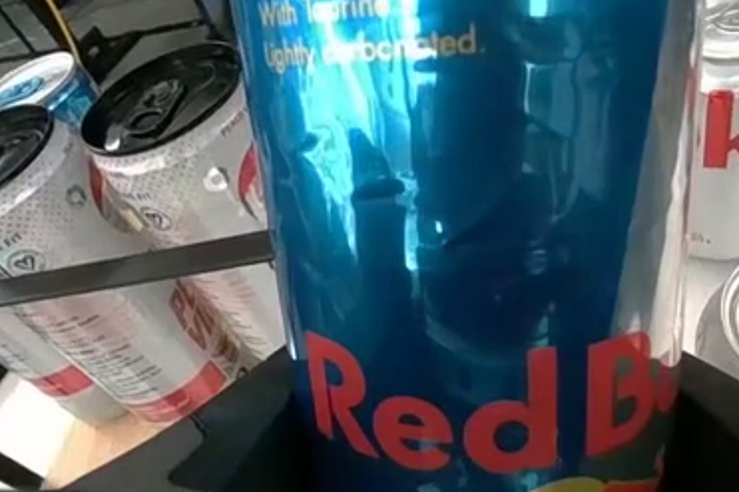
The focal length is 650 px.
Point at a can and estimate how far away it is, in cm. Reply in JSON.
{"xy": [453, 184], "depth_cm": 6.1}
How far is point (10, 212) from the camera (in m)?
0.19
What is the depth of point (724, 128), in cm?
26.6
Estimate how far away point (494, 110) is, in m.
0.06
